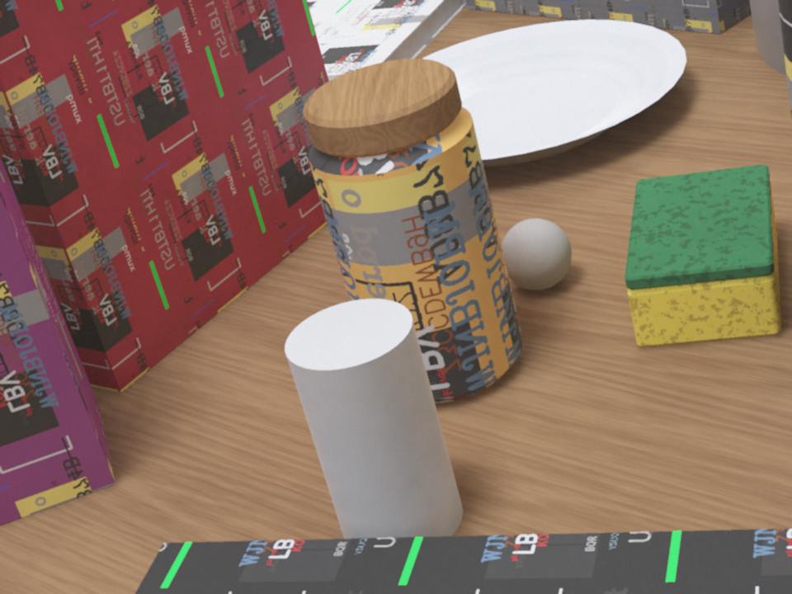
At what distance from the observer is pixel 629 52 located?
833mm

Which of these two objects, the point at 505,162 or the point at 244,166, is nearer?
the point at 244,166

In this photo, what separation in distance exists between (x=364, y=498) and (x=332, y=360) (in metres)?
0.05

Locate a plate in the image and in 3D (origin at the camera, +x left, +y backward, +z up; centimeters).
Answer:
(558, 83), at (-9.2, -84.2, 12.1)

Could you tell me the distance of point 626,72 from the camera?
821mm

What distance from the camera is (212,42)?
68.0 centimetres

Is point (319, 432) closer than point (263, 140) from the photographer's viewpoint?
Yes

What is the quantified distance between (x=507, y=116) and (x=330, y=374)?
0.37 meters

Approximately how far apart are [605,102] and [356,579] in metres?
0.40

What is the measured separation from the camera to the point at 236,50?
0.69 m

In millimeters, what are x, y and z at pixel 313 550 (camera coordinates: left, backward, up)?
(28, -504, -86)

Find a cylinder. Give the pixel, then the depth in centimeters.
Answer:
(374, 421), 48.4 centimeters

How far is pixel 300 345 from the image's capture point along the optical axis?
494 mm

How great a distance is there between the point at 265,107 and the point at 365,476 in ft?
0.89

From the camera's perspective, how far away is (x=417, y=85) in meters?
0.55

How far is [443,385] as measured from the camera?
0.58 metres

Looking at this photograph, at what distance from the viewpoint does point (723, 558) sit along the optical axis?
1.486 feet

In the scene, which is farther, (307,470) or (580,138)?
(580,138)

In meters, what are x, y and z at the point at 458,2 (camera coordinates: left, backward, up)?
(-0.042, -1.007, 0.199)
